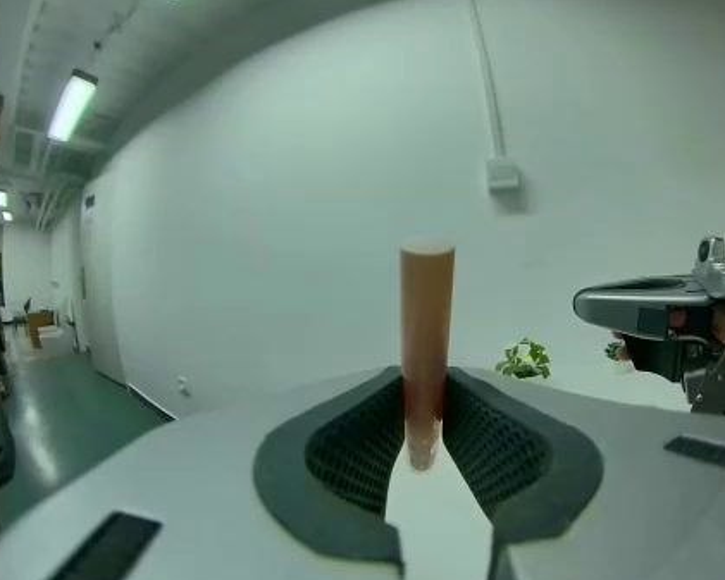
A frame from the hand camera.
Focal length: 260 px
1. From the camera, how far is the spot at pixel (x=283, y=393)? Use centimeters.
107.9 centimeters.
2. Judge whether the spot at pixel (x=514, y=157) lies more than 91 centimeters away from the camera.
No.
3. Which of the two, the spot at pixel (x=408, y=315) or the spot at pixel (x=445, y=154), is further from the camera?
The spot at pixel (x=445, y=154).
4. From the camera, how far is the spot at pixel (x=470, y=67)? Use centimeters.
59.6 centimeters.
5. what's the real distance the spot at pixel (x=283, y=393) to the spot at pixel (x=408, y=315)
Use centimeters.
113.4 centimeters.
